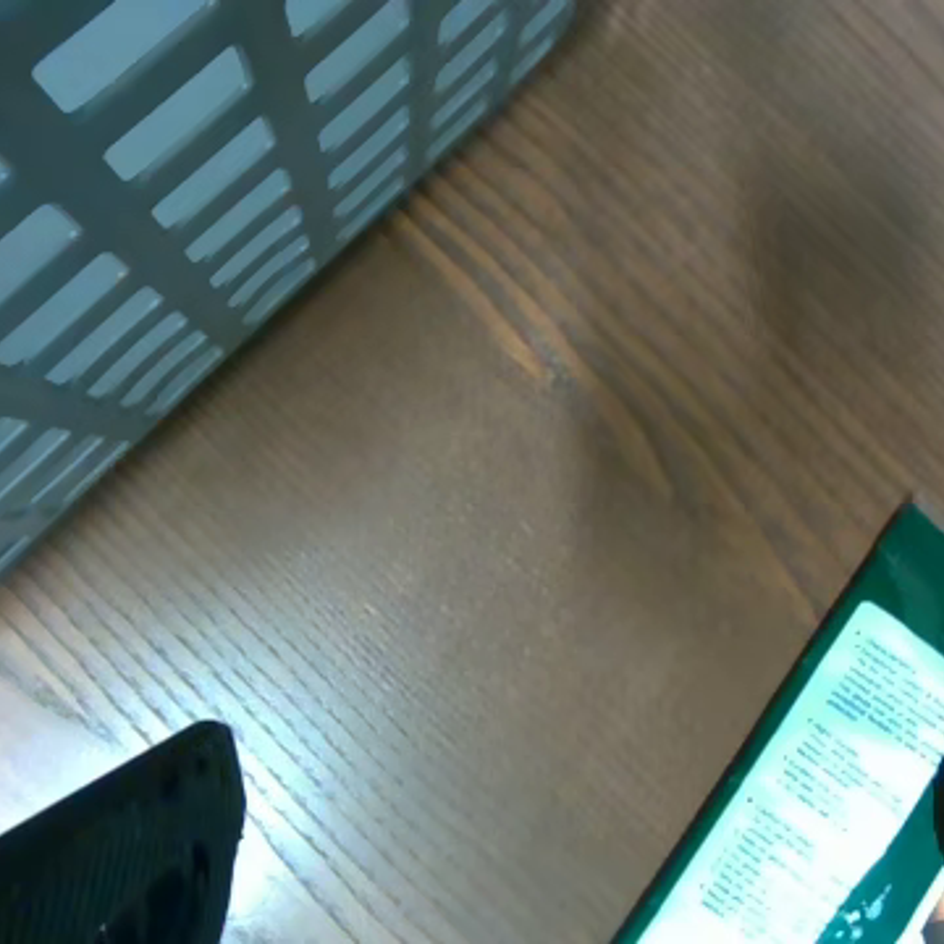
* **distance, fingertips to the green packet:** 225 mm
